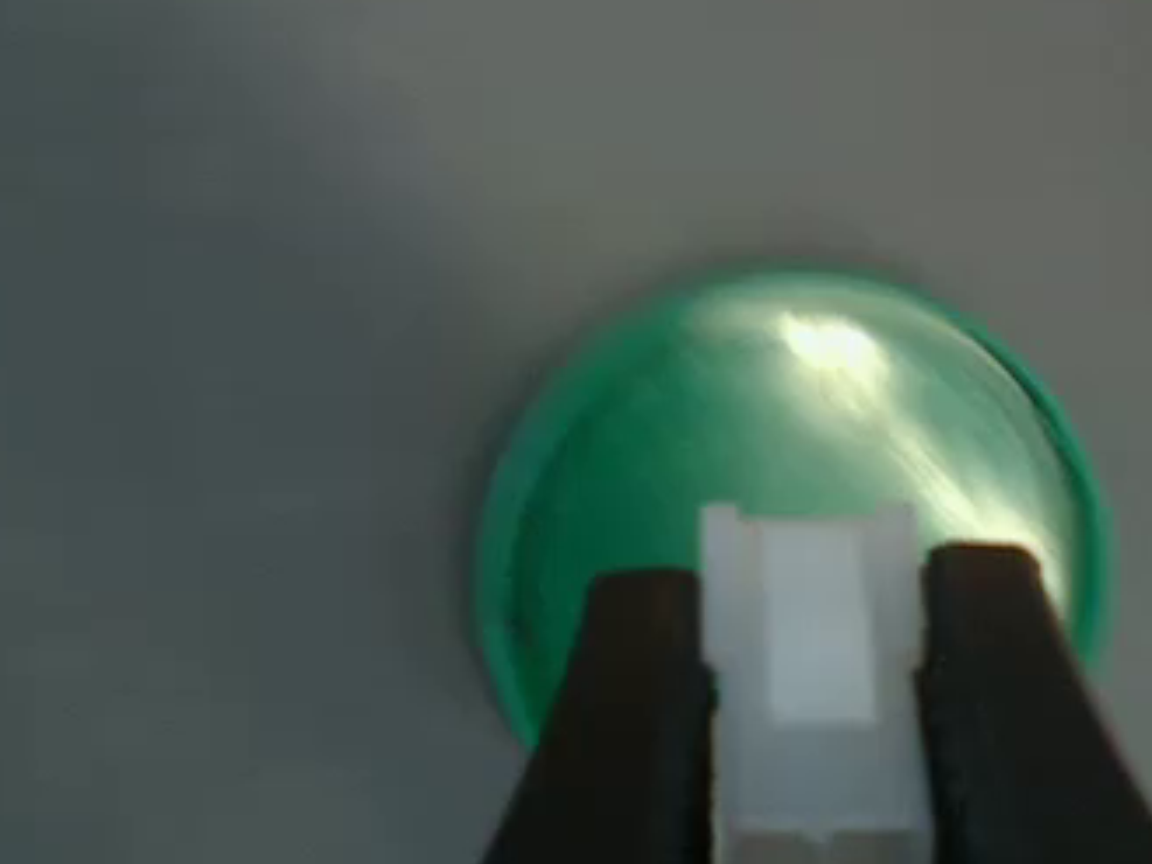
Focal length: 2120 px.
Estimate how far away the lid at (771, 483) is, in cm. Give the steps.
True size ≈ 8.4 cm
Edges: (482, 538), (1070, 428)
Size in pixels = √((1070 - 482)² + (538 - 428)²) = 598 px
Distance = focal length × true size / size in pixels = 2120 × 8.4 / 598 = 29.8 cm
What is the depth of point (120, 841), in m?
0.29
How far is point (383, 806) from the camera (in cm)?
29.4
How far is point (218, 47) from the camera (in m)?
0.28
